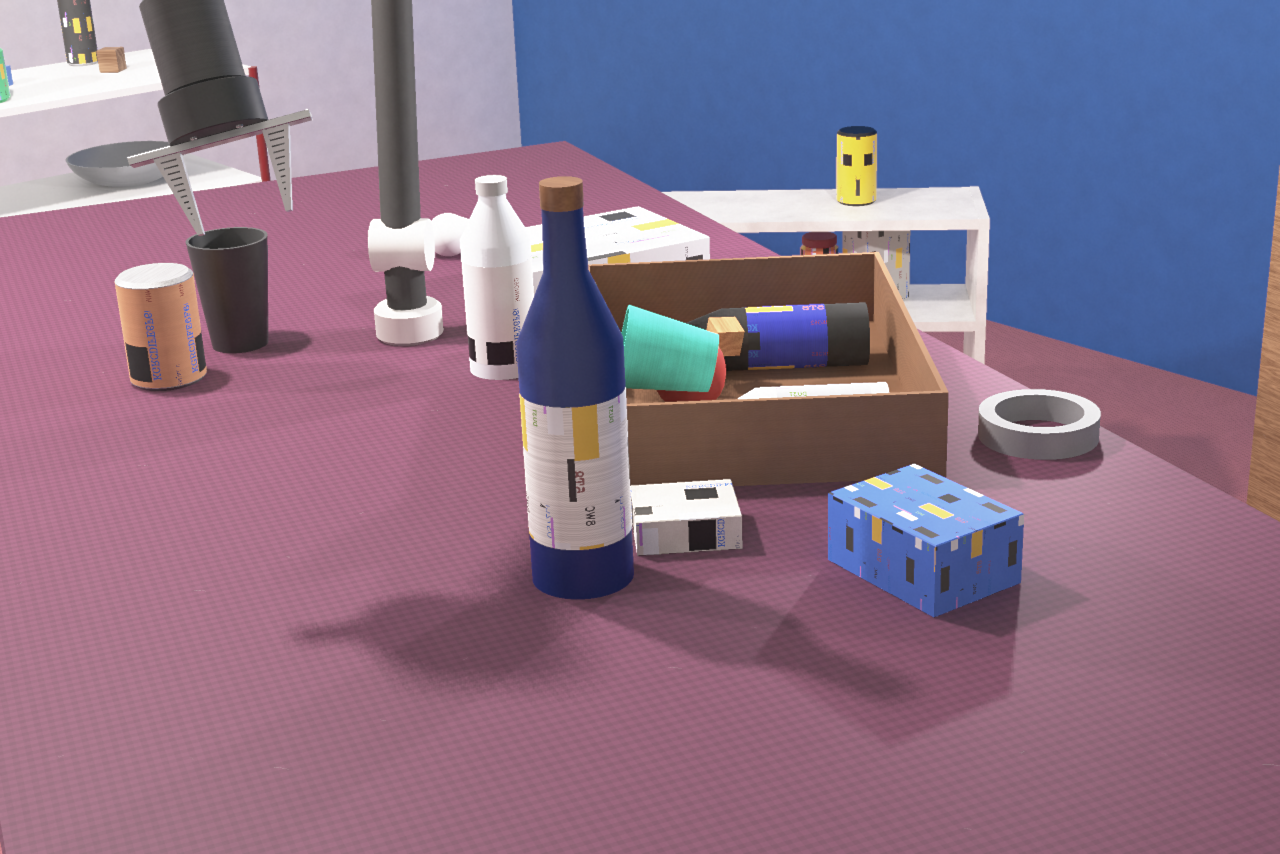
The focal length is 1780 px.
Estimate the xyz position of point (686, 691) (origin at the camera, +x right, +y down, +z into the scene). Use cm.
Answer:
(3.1, 17.4, 116.5)

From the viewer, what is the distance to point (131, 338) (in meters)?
1.71

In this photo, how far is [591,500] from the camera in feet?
4.14

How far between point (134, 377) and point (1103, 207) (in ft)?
9.69

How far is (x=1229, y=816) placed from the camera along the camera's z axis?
1.01m

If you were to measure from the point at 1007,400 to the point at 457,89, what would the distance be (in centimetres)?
438.3

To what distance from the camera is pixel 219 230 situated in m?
1.84

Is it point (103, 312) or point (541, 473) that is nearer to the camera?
point (541, 473)

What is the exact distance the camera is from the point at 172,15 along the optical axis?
1261 mm

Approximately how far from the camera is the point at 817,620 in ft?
4.09

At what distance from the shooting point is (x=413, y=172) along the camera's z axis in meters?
1.79

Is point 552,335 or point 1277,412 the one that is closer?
point 552,335

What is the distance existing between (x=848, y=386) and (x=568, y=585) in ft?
1.12

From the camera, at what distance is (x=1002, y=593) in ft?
4.18

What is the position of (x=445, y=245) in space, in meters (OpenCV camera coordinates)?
(-0.229, -0.214, 2.093)

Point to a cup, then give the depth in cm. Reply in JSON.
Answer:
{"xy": [232, 286], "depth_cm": 179.1}

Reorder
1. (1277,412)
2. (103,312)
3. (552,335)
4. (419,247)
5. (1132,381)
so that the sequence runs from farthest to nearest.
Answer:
1. (1132,381)
2. (1277,412)
3. (103,312)
4. (419,247)
5. (552,335)

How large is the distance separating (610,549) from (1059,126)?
126.11 inches
